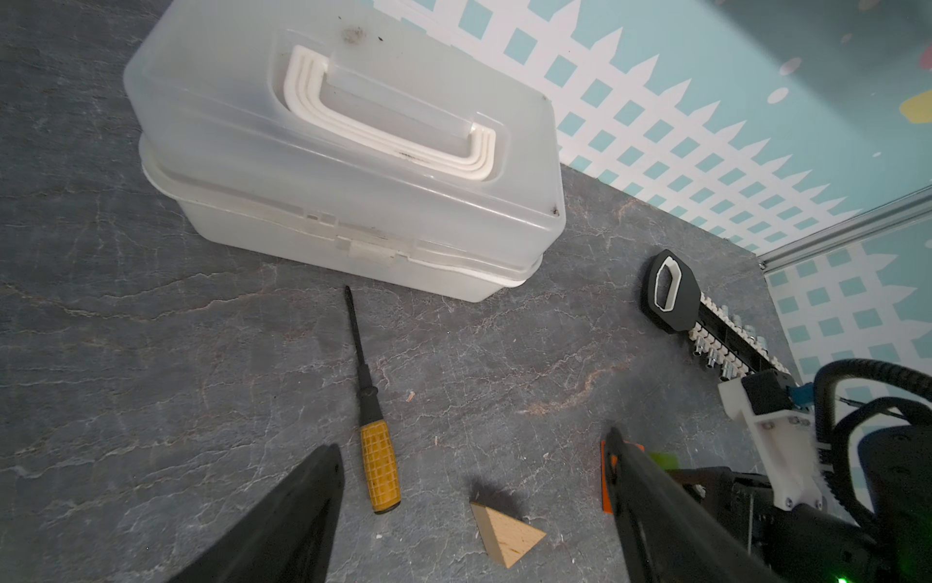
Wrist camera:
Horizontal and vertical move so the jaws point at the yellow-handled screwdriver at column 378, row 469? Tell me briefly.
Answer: About 6.3 cm left and 12.1 cm down.
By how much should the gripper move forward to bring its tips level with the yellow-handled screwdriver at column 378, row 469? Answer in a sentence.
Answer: It's 8.5 cm.
